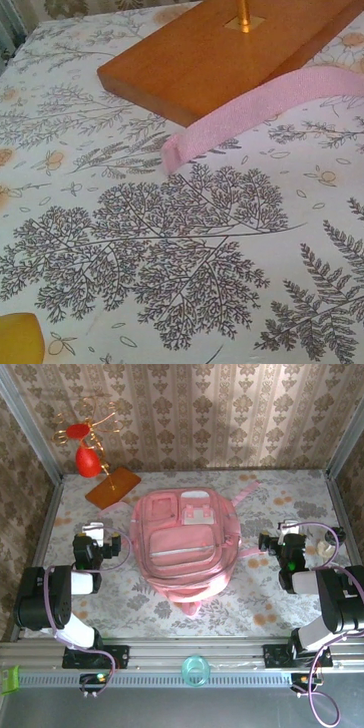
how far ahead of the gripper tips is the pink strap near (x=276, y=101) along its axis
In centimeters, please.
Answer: 18.1
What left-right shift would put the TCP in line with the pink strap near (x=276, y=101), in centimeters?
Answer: right 2.8
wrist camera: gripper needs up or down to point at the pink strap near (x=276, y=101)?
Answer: up
